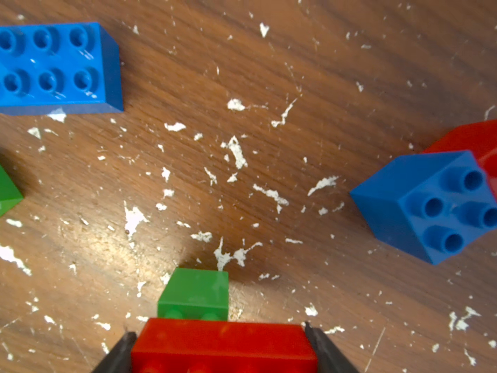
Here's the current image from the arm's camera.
Operator: Would a small move of the gripper to the camera's left take it farther from the small blue brick located at (426, 203)?
Robot: yes
Operator: To tow the small blue brick located at (426, 203) further from the centre of the photo, which side of it should the rope be tied to, left or right?
Robot: right
